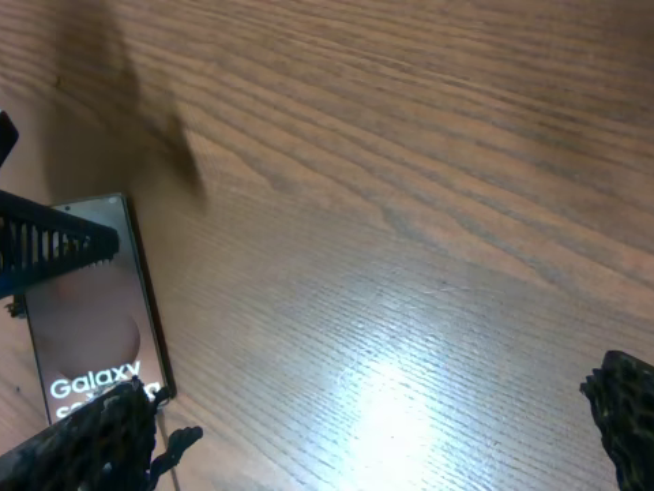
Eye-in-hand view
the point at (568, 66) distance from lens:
8.4 in
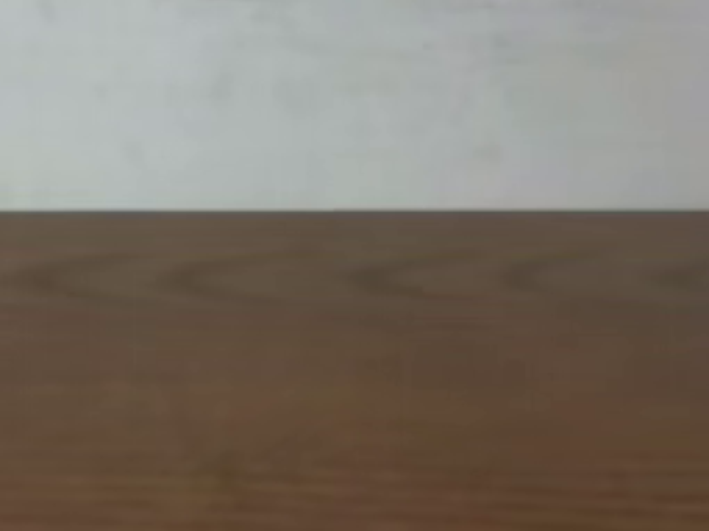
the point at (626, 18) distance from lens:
25.4 in
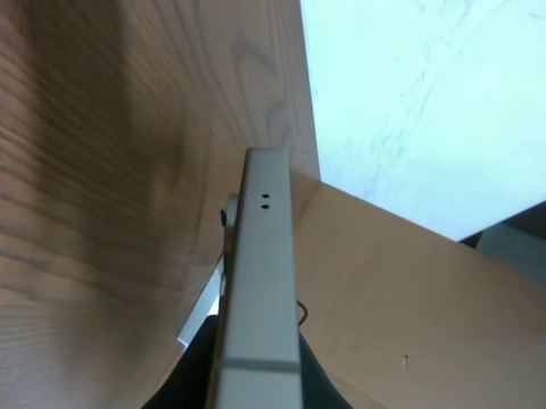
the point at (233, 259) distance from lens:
3.5 in
